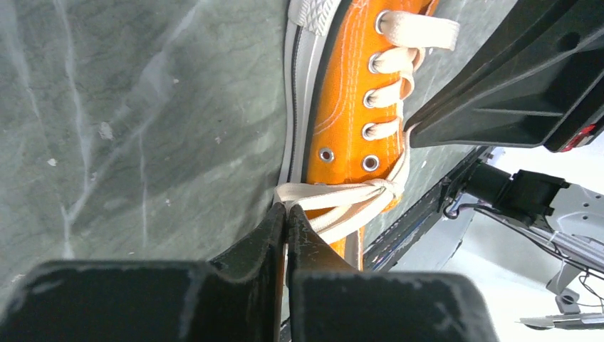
To bring the tool in line with the shoe, nudge it right.
The remaining forward travel before the fingers are even with the shoe is 5 cm.
